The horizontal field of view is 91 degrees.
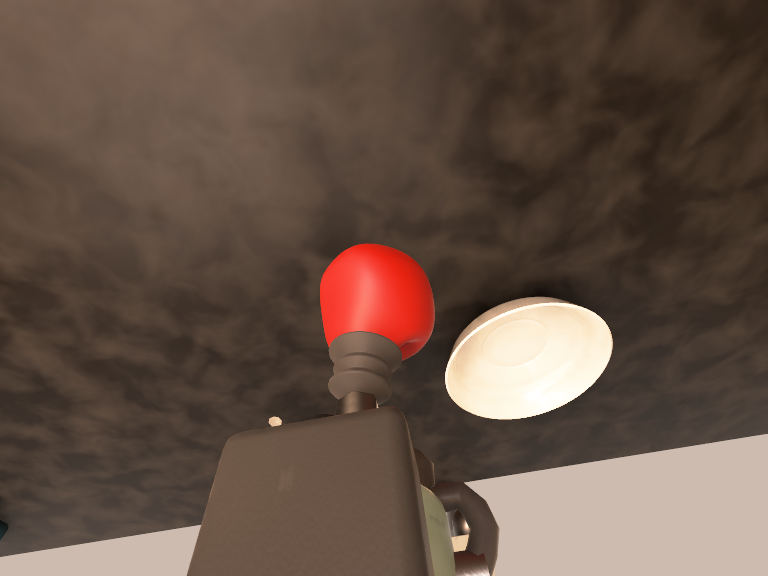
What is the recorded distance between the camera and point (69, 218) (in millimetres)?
288

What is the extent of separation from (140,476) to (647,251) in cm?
64.1

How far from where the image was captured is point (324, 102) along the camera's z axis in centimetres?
25.5

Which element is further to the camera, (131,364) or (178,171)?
(131,364)

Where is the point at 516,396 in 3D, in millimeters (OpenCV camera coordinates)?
(147, 120, 421)

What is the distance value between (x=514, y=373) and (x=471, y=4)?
335 mm

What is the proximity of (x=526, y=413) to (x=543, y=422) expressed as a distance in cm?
10.2

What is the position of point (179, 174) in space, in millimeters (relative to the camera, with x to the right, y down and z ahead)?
(-148, -82, 275)

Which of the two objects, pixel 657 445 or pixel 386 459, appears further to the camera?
pixel 657 445

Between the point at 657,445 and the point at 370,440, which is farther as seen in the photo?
the point at 657,445

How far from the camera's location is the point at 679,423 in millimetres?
516

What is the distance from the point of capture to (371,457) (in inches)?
2.25

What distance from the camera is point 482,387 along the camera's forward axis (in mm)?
416

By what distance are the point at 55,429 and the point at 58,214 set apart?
28.8 cm

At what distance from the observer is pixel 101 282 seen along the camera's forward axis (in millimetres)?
323

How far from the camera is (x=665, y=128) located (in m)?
0.281

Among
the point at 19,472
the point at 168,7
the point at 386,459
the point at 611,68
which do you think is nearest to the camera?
the point at 386,459

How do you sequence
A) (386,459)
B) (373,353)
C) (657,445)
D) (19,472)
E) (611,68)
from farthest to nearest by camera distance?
1. (657,445)
2. (19,472)
3. (611,68)
4. (373,353)
5. (386,459)

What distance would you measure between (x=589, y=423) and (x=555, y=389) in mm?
142

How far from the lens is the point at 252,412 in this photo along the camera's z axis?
43.7 cm

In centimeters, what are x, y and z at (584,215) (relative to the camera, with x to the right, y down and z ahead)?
(16.8, -6.1, 31.9)

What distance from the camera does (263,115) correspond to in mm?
257

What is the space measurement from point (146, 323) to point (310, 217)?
0.191 m
